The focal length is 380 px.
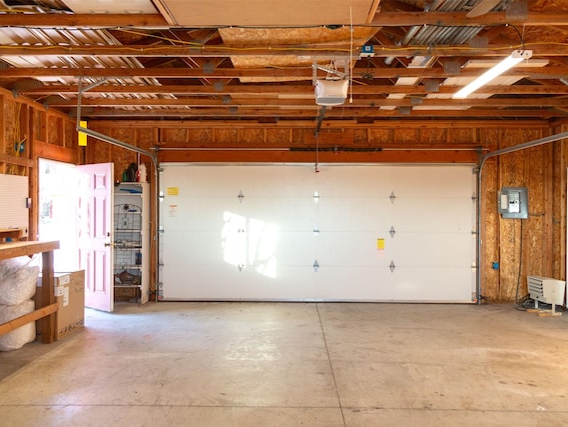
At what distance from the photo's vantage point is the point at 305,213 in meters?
6.49

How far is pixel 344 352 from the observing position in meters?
4.13

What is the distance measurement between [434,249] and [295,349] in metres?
3.45

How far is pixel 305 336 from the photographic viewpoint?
466 cm

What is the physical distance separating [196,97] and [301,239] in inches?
112

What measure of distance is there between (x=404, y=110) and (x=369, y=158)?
104cm

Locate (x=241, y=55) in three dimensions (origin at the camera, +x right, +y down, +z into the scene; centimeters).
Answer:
(-41, -149, 355)

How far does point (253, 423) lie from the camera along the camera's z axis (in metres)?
2.76

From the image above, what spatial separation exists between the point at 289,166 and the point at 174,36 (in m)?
3.14

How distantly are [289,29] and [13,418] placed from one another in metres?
3.76

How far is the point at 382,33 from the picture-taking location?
149 inches

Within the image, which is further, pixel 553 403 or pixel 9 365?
pixel 9 365

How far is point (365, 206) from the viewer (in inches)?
255

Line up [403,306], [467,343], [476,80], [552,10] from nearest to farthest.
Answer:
[552,10]
[476,80]
[467,343]
[403,306]

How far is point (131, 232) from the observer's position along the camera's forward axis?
21.0 ft

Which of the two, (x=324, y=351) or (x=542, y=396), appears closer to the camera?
(x=542, y=396)

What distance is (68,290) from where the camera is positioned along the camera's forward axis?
4.70 metres

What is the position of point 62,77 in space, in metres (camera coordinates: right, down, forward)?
(-2.56, -1.57, 4.33)

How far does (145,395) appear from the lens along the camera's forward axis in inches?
125

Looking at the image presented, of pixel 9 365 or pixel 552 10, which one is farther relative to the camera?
pixel 9 365

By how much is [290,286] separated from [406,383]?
3233mm

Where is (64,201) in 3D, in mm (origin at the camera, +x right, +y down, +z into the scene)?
(-4413, -241, 7537)

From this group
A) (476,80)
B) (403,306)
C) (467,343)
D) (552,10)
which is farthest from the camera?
(403,306)
